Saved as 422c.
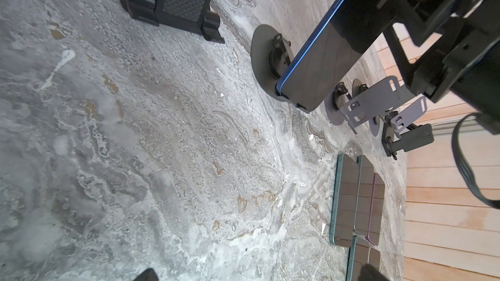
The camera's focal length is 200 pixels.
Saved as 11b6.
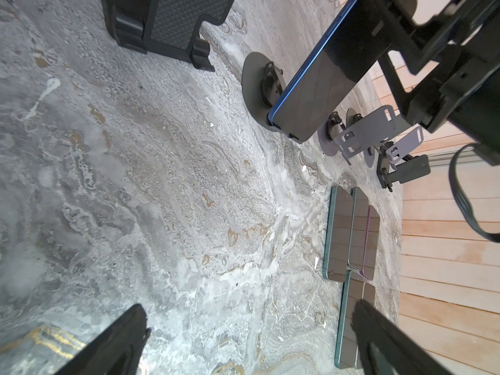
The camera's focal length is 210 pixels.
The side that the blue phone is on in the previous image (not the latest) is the right.
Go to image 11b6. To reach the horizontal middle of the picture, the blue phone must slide left.
